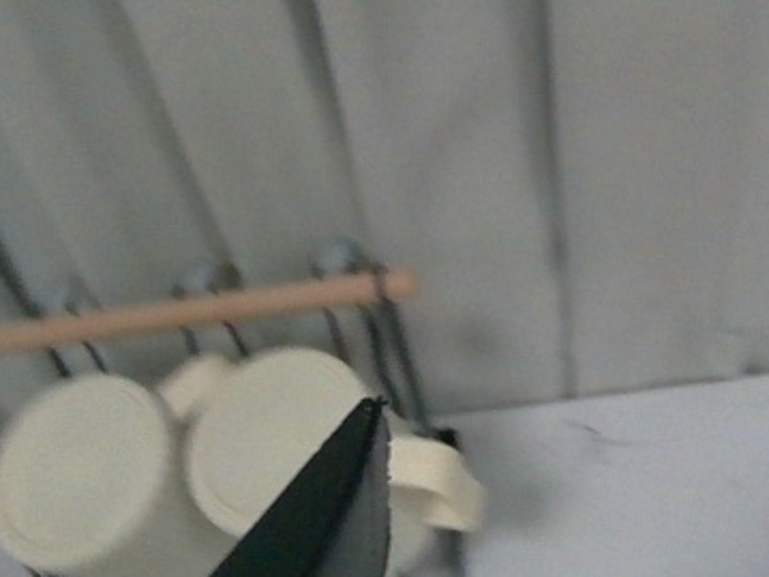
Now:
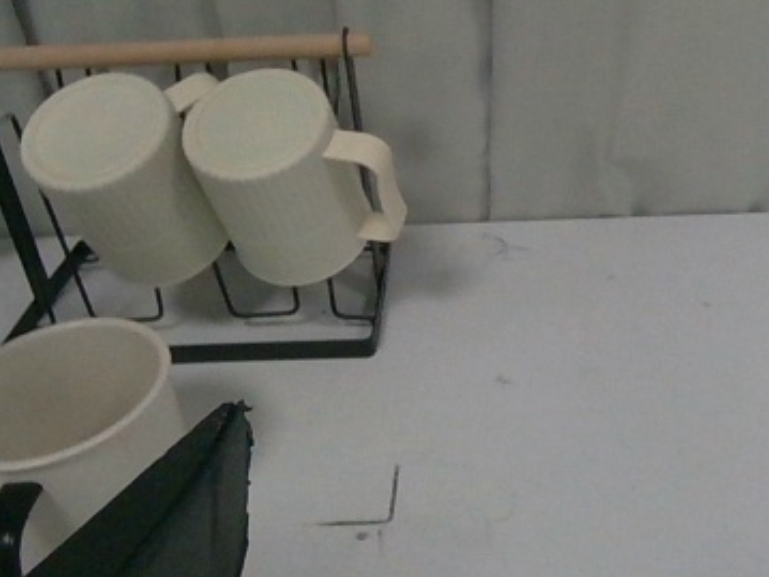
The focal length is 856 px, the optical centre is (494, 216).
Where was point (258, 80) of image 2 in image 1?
[275, 371]
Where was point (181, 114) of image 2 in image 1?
[182, 426]
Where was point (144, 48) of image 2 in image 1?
[133, 316]
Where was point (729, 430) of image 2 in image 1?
out of view
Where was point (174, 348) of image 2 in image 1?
out of view
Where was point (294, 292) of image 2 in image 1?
hidden
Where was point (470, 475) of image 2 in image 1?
out of view
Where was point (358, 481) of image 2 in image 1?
out of view
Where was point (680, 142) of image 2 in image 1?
out of view
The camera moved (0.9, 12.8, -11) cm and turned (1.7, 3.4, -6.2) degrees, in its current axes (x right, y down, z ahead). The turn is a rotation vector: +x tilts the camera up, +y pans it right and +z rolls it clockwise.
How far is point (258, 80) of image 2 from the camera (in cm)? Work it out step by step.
Match in image 1: (275, 371)
Lens distortion: small
With the camera's turn undone = (275, 371) rotated by (-1.7, -3.4, 6.2) degrees = (201, 372)
Shift in y = 372 - 80 = 292 px
Pixels from centre = 372 - 216 = 156 px
Depth = (focal length * move down - pixels from centre * move ahead) / shift = (856 * 12.8 - 156 * (-11)) / 292 = (10956.8 - (-1716)) / 292 = 12672.8 / 292 = 43.4 cm
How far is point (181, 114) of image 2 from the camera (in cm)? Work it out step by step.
Match in image 1: (182, 426)
Lens distortion: small
With the camera's turn undone = (182, 426) rotated by (-1.7, -3.4, 6.2) degrees = (97, 420)
Shift in y = 420 - 114 = 306 px
Pixels from centre = 420 - 216 = 204 px
Depth = (focal length * move down - pixels from centre * move ahead) / shift = (856 * 12.8 - 204 * (-11)) / 306 = (10956.8 - (-2244)) / 306 = 13200.8 / 306 = 43.1 cm
